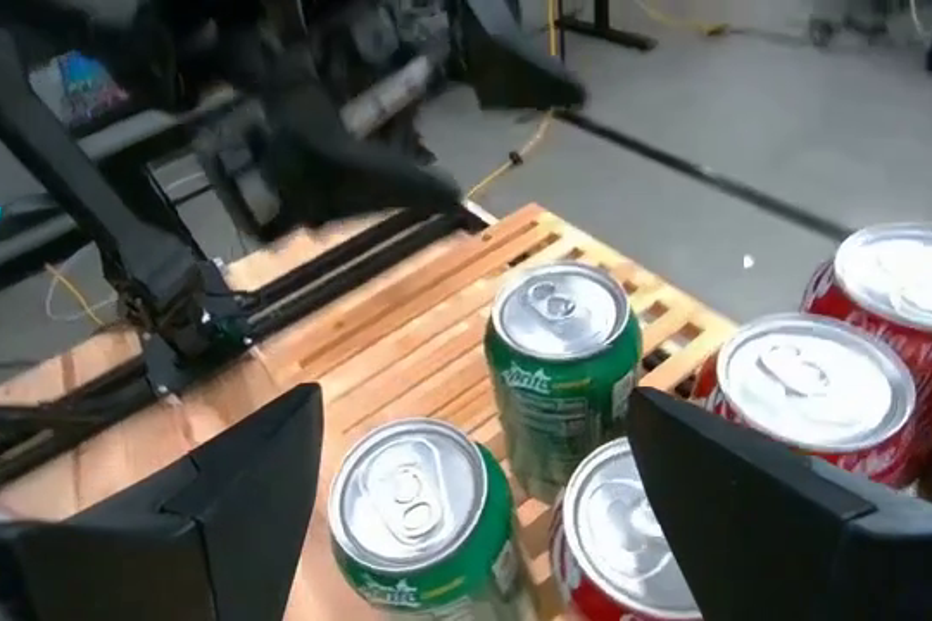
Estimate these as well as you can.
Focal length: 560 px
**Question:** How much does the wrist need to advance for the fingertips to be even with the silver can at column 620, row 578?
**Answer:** Roughly 2.1 centimetres.

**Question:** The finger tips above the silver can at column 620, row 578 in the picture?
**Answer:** Yes.

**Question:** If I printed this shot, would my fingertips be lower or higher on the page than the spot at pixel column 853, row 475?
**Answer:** Higher.

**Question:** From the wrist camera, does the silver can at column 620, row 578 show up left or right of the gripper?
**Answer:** Right.

